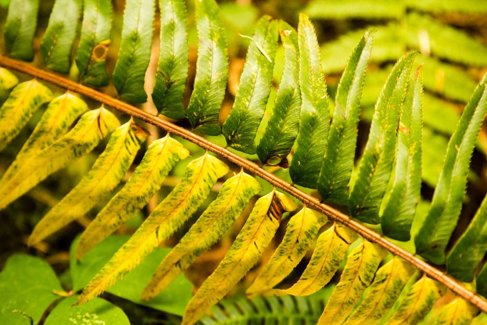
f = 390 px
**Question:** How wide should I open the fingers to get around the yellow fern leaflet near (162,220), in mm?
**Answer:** Close to 9 mm.

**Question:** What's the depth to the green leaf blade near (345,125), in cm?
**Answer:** That's 12 cm.

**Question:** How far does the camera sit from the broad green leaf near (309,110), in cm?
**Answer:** The depth is 12 cm.

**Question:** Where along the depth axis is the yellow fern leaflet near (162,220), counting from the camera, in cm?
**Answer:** 12 cm.

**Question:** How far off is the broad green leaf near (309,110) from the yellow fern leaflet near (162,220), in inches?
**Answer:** Close to 2 in.

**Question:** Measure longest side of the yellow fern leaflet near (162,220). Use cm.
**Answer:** It's about 6 cm long.

